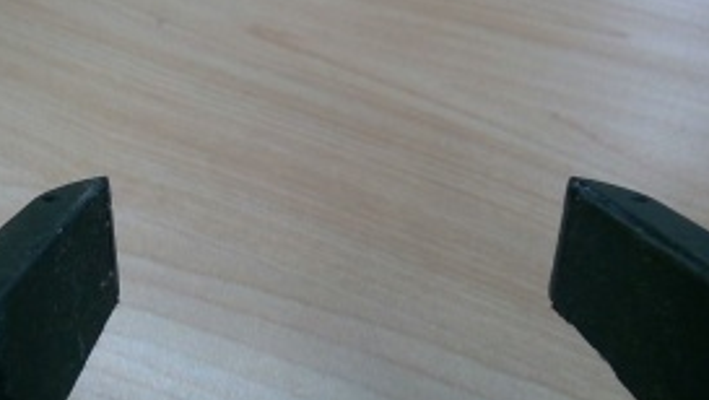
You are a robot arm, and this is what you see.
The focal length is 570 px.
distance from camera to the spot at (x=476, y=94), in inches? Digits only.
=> 8.3
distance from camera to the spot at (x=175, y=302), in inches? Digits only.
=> 6.1
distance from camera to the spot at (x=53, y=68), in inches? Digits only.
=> 7.6
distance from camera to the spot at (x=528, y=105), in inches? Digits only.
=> 8.3
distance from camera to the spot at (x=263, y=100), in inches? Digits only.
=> 7.8
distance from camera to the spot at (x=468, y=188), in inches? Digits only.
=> 7.4
